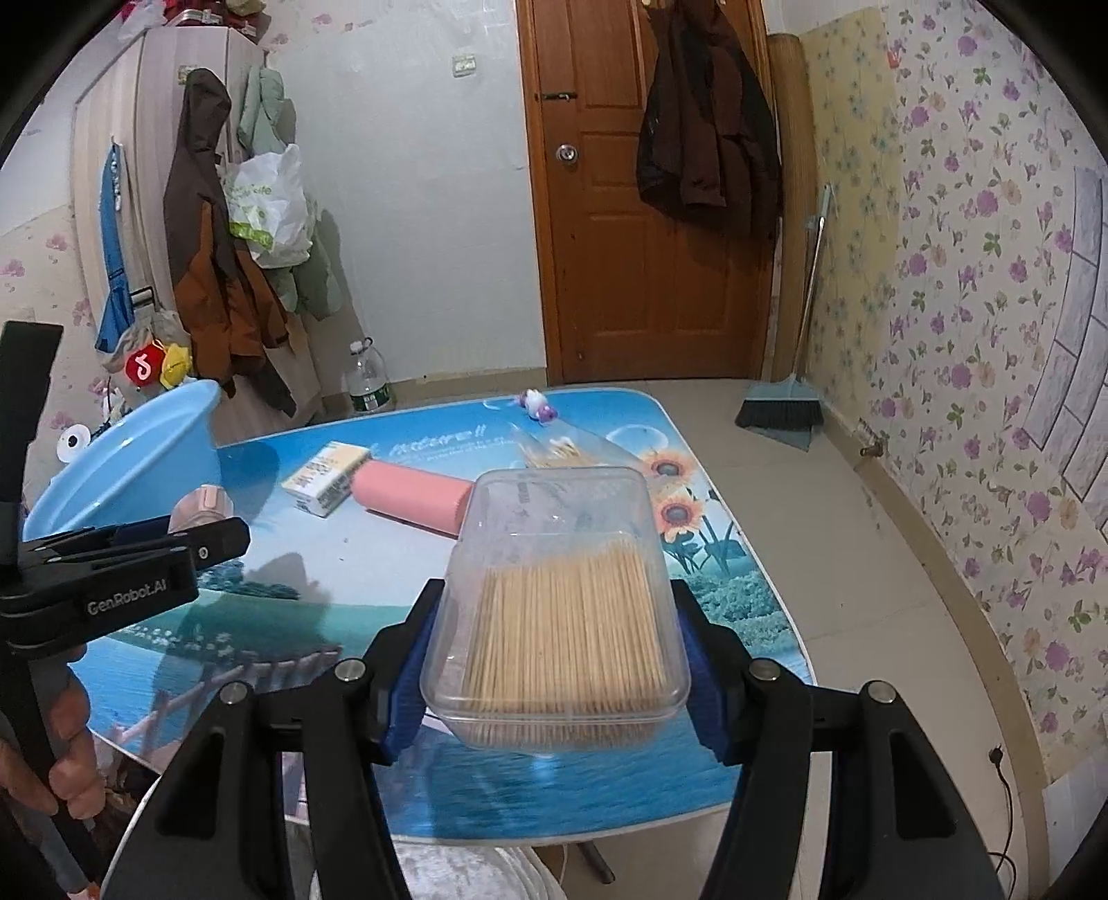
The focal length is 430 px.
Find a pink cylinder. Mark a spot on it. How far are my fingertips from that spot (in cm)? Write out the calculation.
Where the fingertips would meet: at (558, 592), depth ≈ 12.9 cm
Pink cylinder: at (433, 501), depth ≈ 24.1 cm
Ahead = object depth - fingertip depth = 24.1 - 12.9 = 11.2 cm
Right of the fingertips ≈ -7.2 cm
Down from the fingertips ≈ -2.1 cm
Distance = √(ahead² + right² + down²) = √(11.2² + (-7.2)² + (-2.1)²) = 13.5 cm
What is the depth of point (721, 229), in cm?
121.1
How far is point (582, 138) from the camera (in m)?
1.09
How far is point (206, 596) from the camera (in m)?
0.21
